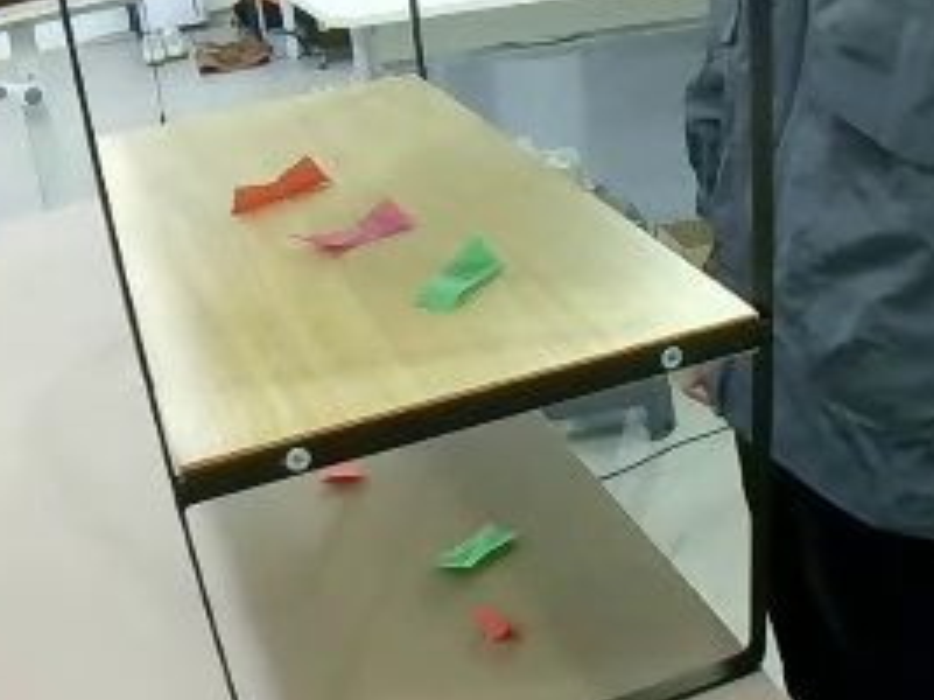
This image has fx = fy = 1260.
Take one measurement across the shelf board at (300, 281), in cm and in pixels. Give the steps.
Physical size: about 20.0 cm
Endpoints: (136, 323), (604, 206)
Size in the image = sqrt((604 - 136)^2 + (323 - 206)^2) = 482 px
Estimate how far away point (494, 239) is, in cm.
50.6
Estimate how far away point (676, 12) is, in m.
1.929
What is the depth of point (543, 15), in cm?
186.2
